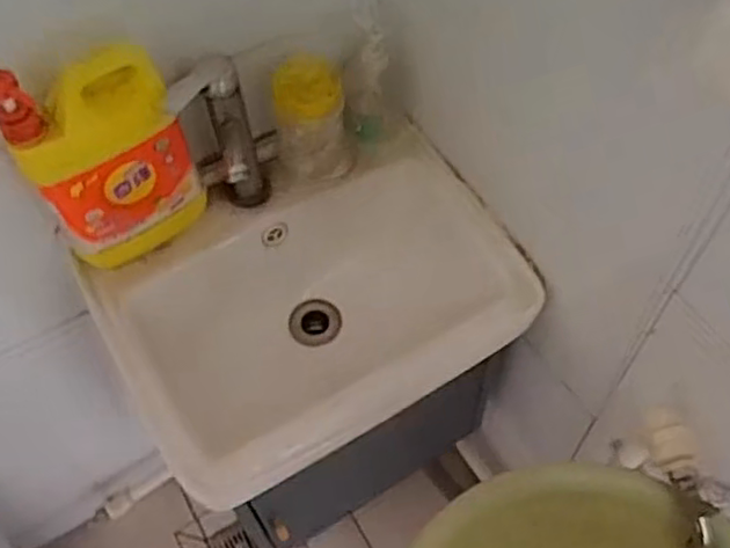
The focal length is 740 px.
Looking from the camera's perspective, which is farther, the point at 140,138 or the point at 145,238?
the point at 145,238

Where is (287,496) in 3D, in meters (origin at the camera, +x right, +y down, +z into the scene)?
(-0.142, 0.412, 1.390)

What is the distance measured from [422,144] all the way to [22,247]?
0.64m

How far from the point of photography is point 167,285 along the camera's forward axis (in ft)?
2.75

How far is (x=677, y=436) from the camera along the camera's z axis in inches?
25.88

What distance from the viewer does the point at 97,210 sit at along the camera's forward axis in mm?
733

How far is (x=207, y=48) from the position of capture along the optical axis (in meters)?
0.92

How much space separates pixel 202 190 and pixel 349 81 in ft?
0.68

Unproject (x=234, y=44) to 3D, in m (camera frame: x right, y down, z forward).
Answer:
(-0.164, -0.290, 0.928)

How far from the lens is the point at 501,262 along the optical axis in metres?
0.82

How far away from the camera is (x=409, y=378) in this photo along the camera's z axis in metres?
0.80

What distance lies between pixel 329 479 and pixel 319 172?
723 millimetres

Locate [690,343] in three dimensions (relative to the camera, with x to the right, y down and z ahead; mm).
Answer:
(280, 60, 625)

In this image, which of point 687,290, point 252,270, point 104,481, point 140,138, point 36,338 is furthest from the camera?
point 104,481

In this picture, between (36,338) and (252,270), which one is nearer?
(252,270)

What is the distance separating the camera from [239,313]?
88.3cm

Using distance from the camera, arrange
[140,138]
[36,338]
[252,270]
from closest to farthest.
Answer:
[140,138] < [252,270] < [36,338]

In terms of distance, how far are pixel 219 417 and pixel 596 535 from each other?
1.401 ft

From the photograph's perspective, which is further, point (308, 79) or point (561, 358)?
point (561, 358)

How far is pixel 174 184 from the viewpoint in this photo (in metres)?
0.77

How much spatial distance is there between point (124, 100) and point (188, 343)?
29.3 centimetres

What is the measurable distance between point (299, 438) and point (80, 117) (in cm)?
37.4

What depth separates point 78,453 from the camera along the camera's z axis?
122.2cm
